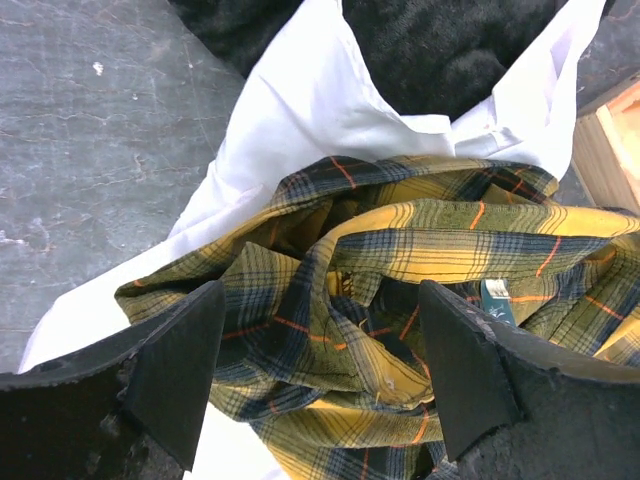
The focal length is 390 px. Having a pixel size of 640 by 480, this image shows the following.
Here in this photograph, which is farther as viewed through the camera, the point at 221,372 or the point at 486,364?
the point at 221,372

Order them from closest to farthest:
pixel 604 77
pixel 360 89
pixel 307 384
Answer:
1. pixel 307 384
2. pixel 360 89
3. pixel 604 77

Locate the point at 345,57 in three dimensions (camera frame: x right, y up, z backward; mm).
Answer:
(10, 98, -209)

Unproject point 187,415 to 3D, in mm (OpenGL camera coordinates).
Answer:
(-39, -49, -108)

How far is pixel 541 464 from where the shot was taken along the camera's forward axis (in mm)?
69

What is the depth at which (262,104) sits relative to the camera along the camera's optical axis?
26.4 centimetres

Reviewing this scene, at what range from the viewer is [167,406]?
0.094 meters

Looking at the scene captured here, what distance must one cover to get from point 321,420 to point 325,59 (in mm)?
206

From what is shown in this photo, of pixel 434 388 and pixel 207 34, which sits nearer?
pixel 434 388

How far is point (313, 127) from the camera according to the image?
0.821ft

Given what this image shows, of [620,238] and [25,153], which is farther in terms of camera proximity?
[25,153]

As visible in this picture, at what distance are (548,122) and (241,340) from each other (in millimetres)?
232

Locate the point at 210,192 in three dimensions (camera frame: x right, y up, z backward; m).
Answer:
(-0.095, 0.038, -0.319)

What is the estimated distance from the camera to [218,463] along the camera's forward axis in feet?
0.949

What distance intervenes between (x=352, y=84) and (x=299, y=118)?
0.180 feet

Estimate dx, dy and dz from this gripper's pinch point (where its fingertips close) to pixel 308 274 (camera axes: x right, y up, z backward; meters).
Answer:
(-0.006, 0.002, -0.040)

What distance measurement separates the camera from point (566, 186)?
435 mm

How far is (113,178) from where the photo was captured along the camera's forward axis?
31.1 centimetres

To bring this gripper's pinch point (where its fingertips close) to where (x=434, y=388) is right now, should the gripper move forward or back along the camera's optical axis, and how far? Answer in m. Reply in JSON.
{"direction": "back", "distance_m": 0.022}

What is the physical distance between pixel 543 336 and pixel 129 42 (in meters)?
0.381

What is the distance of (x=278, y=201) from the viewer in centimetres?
22.2

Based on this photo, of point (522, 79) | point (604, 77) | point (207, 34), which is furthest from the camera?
point (604, 77)

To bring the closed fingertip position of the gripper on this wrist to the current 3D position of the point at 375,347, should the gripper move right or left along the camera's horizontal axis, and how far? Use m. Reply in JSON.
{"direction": "right", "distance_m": 0.025}

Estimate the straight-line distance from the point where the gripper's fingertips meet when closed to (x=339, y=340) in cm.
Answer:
2.7

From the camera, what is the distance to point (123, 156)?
314 mm

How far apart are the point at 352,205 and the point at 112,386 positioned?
18.7 centimetres

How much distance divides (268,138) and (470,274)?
6.61 inches
